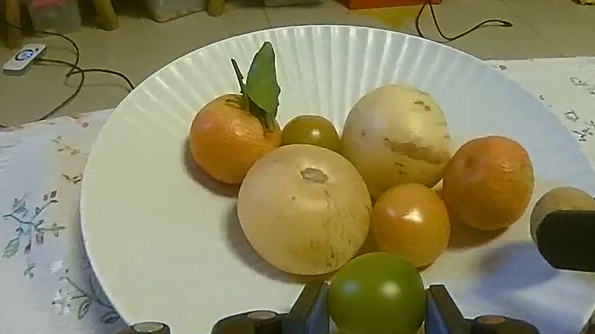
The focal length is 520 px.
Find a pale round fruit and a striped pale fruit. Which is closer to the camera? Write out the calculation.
Pale round fruit: at (305, 211), depth ≈ 18.0 cm
Striped pale fruit: at (395, 137), depth ≈ 20.7 cm
Compare the depths: 18.0 < 20.7
Closer to the camera: pale round fruit
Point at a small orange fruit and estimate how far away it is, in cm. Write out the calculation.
Location: (411, 223)
Opposite edges: (374, 205), (449, 240)
Apparent span = √((449 - 374)² + (240 - 205)²) = 83 px
Actual span ≈ 3.2 cm
Depth = focal length × actual span / apparent span = 520 × 3.2 / 83 = 20.0 cm
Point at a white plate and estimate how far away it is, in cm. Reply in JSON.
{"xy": [134, 144], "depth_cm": 20.0}
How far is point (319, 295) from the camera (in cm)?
13.7
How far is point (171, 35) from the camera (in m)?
0.945
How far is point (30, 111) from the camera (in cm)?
74.0
